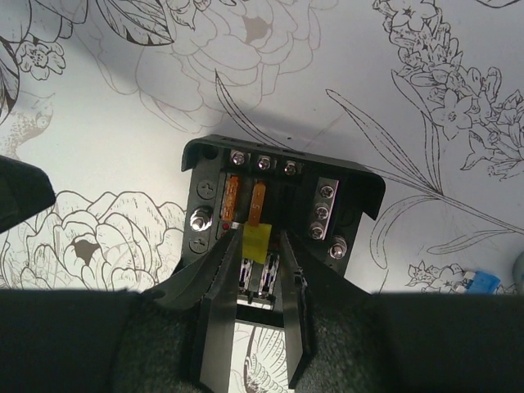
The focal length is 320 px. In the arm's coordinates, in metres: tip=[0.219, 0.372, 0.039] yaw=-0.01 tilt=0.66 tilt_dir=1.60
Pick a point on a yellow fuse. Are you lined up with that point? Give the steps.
Yellow fuse: pixel (255, 241)
Spot straight below the gripper: (252, 237)
Offset right in the picture ≈ 0.001 m
Offset up in the picture ≈ -0.002 m
Picture right, in the arm's axes = (cos(yaw), sin(yaw)) = (cos(-0.01), sin(-0.01)) = (1.000, -0.010)
Picture up, in the arm's axes = (-sin(yaw), cos(yaw)) = (0.010, 1.000)
Move = offset right * picture right + offset up * picture up = 0.001 * (1.000, -0.010) + (-0.002) * (0.010, 1.000) = (0.001, -0.002) m
New position = tip + move = (0.219, 0.372) + (0.001, -0.002) = (0.220, 0.370) m
Length of the move = sqrt(0.001^2 + (-0.002)^2) = 0.002 m
Lined up (within 0.02 m)? 0.002 < 0.02, so yes
